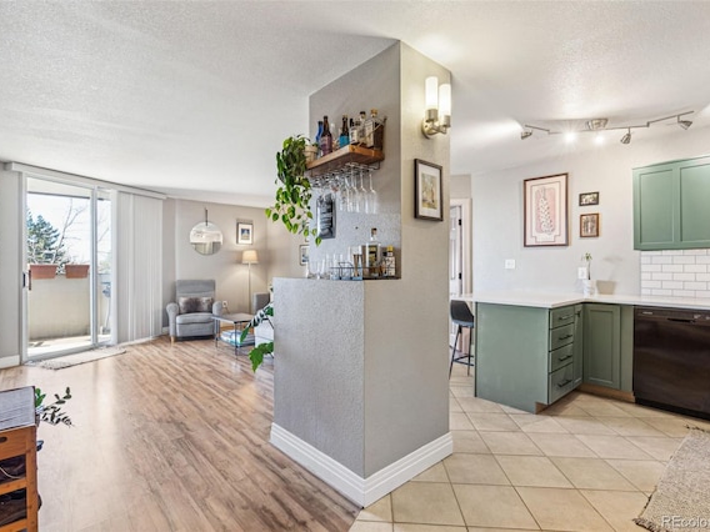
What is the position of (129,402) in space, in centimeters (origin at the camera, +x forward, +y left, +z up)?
(317, 201, -122)

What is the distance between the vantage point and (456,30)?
1.95 m

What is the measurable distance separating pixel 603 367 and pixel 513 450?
5.10ft

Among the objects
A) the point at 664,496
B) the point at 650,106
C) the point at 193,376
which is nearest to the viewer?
the point at 664,496

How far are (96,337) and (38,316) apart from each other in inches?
30.4

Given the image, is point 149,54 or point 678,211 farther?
point 678,211

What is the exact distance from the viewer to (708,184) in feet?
10.1

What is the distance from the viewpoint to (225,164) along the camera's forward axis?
4.43 metres

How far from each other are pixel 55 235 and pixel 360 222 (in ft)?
15.9

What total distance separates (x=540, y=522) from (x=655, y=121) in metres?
3.20

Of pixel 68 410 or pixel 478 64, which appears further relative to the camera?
pixel 68 410

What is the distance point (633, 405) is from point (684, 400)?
36 centimetres

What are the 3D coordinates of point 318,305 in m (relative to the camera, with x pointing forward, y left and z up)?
(2.13, 0.22, -0.23)

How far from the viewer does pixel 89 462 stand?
2195 millimetres

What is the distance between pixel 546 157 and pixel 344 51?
2935mm

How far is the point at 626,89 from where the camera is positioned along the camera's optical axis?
103 inches

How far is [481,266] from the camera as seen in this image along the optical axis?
4694 mm

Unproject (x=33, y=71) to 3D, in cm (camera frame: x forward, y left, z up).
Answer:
(227, 207, 125)

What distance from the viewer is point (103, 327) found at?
5369 mm

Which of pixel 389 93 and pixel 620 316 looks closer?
pixel 389 93

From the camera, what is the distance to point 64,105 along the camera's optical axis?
8.97 ft

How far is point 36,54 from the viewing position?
6.83ft

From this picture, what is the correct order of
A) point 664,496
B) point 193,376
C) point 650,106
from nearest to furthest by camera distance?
1. point 664,496
2. point 650,106
3. point 193,376
